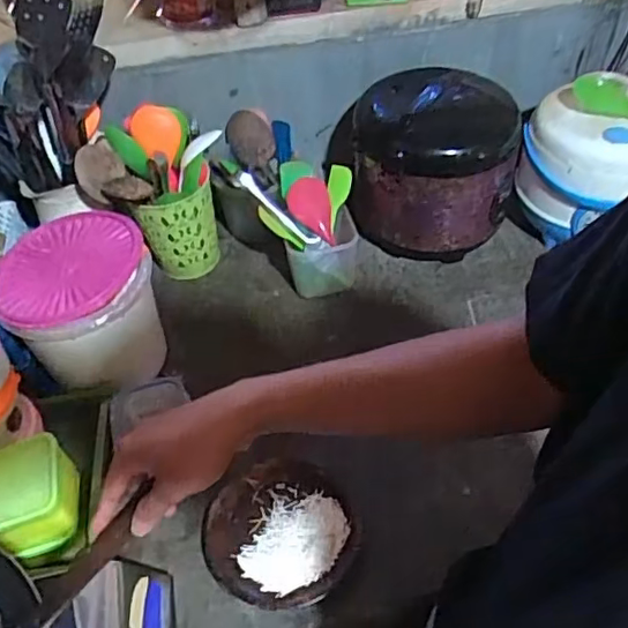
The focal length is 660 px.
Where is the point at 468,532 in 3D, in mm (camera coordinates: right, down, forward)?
(183, 259, 777)

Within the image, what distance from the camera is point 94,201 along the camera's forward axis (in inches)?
38.10

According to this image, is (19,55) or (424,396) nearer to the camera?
(424,396)

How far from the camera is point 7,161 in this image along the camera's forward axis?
950mm

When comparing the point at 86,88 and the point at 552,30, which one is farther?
the point at 552,30

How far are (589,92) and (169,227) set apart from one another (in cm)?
68.7

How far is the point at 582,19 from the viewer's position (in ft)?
3.702

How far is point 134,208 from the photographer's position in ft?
3.239

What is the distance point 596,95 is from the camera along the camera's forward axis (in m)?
1.012

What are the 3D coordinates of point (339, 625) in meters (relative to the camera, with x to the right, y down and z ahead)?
(0.030, 0.363, 0.767)

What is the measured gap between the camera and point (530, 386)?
18.46 inches

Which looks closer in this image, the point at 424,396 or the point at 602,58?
the point at 424,396

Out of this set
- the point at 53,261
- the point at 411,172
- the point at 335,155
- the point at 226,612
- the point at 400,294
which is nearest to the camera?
the point at 226,612

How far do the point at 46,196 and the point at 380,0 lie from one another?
61.7 centimetres

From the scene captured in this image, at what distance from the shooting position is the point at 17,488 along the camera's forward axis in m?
0.743

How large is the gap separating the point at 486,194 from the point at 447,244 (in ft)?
0.330

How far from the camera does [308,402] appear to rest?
47.3 centimetres

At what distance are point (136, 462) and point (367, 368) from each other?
0.590ft

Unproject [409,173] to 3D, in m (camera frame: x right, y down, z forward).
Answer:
(0.143, -0.210, 0.978)

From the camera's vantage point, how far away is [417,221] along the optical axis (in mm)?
1037

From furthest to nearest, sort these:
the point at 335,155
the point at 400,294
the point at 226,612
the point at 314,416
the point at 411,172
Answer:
the point at 335,155
the point at 400,294
the point at 411,172
the point at 226,612
the point at 314,416

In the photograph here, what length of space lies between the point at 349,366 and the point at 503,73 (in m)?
0.879

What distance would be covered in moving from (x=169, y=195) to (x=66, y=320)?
0.272m
